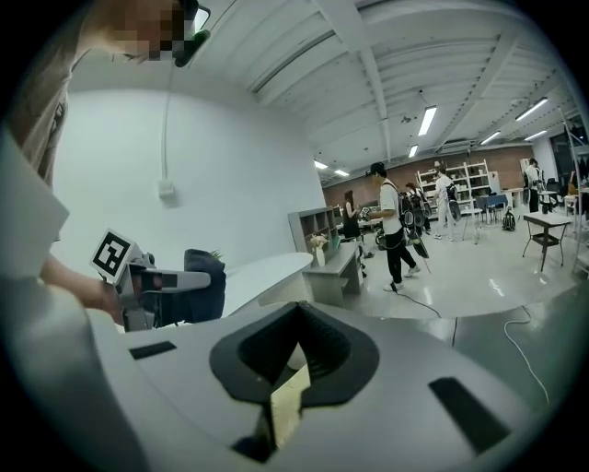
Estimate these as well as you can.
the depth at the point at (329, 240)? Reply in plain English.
The point at (329, 240) has a depth from the camera of 186 cm.

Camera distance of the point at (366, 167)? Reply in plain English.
As far as I can tell, the point at (366, 167) is 450 cm from the camera.

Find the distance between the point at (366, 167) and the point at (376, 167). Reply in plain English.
The actual distance between the point at (366, 167) and the point at (376, 167) is close to 376 cm.

